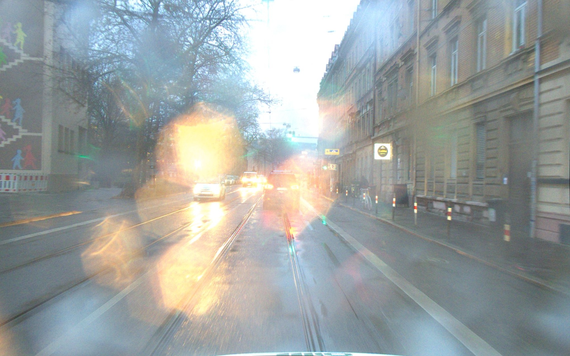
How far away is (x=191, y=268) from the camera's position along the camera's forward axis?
7936mm

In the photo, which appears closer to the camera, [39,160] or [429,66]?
[429,66]

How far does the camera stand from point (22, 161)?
2590cm

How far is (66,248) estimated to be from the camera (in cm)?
965

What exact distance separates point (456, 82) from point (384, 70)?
503 inches

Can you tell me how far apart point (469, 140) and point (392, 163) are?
11.8m

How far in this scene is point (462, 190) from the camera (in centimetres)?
1835

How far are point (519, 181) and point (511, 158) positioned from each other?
0.80 meters

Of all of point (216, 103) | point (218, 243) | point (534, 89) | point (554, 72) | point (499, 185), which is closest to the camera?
point (218, 243)

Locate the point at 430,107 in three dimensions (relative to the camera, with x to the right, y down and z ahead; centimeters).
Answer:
(652, -300, 2228)

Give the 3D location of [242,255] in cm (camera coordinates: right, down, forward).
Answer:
(-93, 150, 937)

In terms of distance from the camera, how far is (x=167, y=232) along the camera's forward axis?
41.2 ft

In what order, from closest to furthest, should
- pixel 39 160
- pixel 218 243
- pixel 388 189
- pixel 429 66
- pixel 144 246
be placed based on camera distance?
pixel 144 246
pixel 218 243
pixel 429 66
pixel 39 160
pixel 388 189

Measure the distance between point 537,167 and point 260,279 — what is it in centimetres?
898

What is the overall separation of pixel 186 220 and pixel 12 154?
58.1ft

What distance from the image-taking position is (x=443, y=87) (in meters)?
20.6

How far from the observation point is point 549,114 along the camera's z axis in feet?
41.2

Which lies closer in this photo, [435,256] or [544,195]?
[435,256]

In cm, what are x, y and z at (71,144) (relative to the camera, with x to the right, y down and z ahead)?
(-1568, -209, 3449)

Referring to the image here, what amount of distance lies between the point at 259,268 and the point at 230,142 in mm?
45711

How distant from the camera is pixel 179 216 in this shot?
17.6 metres

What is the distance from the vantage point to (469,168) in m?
17.7

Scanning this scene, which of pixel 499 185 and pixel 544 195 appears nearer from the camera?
pixel 544 195
